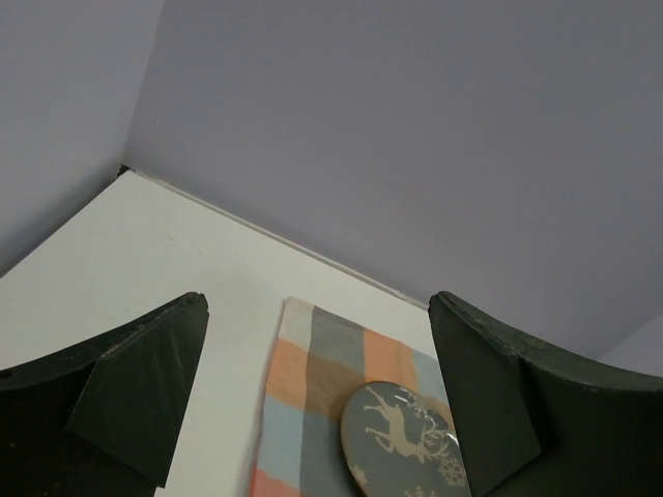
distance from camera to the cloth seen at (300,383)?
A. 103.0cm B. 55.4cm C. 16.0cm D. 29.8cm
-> B.
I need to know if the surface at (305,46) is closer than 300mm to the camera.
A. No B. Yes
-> A.
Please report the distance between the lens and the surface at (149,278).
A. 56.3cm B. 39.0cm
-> A.
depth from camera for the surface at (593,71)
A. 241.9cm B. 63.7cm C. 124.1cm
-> B.
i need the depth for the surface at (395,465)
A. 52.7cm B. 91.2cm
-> A.
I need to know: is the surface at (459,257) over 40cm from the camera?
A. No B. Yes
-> B.
